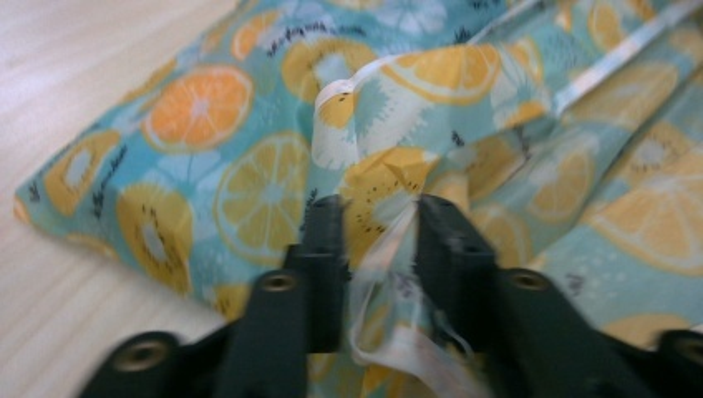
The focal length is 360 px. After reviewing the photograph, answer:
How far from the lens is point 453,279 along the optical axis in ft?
0.24

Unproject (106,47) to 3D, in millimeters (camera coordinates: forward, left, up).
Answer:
(240, 164, 102)

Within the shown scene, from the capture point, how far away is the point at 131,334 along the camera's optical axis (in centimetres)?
16.4

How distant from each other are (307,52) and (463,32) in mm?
90

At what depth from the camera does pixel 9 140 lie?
202 millimetres

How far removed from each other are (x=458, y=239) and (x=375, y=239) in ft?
0.10

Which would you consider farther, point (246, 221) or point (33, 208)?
point (33, 208)

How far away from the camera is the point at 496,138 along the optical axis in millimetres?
135

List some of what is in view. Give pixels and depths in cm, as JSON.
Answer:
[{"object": "cloth", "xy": [377, 206], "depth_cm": 10.9}]

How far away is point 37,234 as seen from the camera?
18.0 cm

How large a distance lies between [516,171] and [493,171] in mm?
15

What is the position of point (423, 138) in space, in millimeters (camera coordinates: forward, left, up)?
(117, -23, 20)

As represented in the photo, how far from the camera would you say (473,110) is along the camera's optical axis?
0.13m

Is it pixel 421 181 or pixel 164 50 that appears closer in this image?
pixel 421 181

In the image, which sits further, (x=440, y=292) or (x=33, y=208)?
(x=33, y=208)

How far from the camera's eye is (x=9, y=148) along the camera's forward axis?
0.20m

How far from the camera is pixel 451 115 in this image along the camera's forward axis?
12.2 cm

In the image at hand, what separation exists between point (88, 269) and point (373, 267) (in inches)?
6.18
